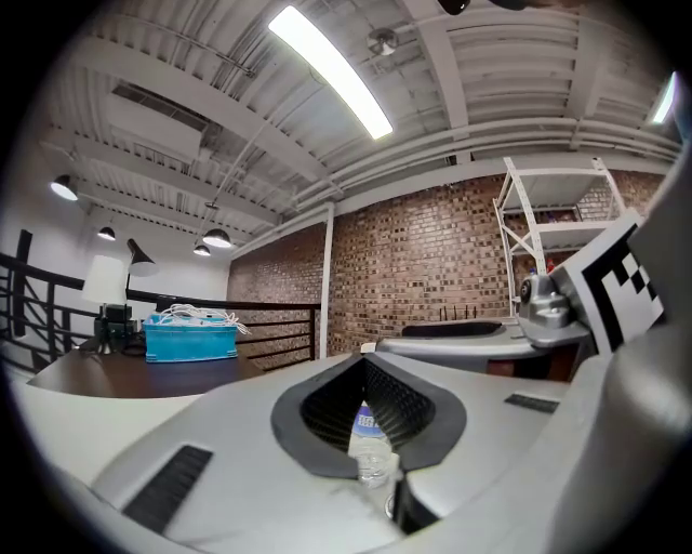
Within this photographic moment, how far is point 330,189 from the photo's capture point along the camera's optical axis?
209.7 centimetres

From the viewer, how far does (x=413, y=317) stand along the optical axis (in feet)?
5.317

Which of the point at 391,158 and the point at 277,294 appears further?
the point at 277,294

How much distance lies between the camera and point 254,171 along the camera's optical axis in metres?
1.962

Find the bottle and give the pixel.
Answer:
(373, 447)

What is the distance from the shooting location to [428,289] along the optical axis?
1.589m

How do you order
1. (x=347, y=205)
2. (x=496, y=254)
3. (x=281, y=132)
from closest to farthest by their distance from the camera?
1. (x=496, y=254)
2. (x=281, y=132)
3. (x=347, y=205)

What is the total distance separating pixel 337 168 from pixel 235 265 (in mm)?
4390

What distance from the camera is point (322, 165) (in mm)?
2048

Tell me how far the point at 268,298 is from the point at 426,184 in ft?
10.974

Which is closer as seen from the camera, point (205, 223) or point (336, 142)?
point (336, 142)

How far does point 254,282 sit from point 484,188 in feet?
14.795

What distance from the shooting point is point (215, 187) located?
221.2cm

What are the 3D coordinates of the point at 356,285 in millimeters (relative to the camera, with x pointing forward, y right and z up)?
(2060, 33, -146)

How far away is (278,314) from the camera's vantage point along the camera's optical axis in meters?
2.777

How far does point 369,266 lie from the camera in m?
2.006

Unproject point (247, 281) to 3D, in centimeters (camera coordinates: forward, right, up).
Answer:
(380.3, -277.4, -21.6)

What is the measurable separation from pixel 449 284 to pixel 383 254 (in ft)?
2.656
